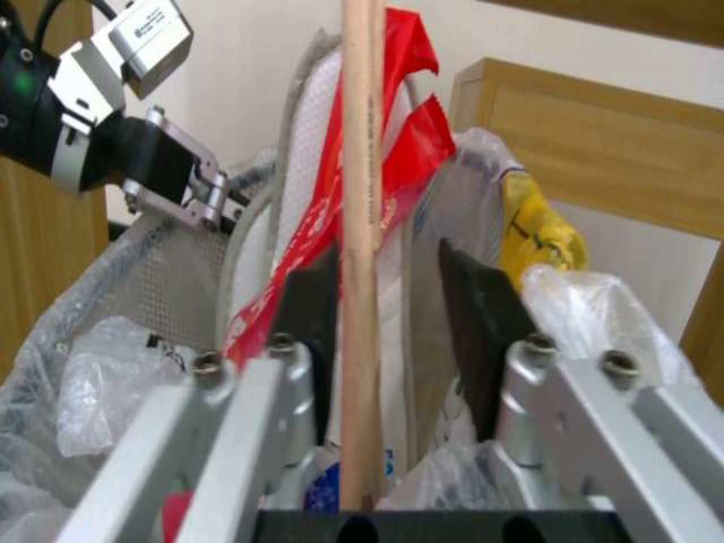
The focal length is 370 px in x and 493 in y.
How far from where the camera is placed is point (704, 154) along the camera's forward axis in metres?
0.344

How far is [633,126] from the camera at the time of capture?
1.146ft

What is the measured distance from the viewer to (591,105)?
0.352m

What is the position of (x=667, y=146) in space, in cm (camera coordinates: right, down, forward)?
(29.2, -8.5, 34.8)

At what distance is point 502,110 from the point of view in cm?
36.8

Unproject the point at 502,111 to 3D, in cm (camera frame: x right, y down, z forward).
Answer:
(14.1, -11.7, 36.8)

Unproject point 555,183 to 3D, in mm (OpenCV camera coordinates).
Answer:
(197, -63, 373)

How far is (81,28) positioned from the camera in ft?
1.953

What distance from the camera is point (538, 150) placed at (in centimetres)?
36.9

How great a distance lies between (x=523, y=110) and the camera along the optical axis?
36.5 centimetres

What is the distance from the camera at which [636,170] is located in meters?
0.357

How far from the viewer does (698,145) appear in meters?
0.344
